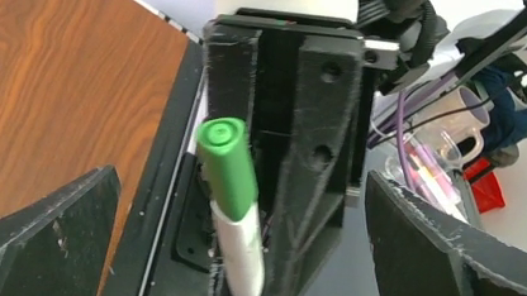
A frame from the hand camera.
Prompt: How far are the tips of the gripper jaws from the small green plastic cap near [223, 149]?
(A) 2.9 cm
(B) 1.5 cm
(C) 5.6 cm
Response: A

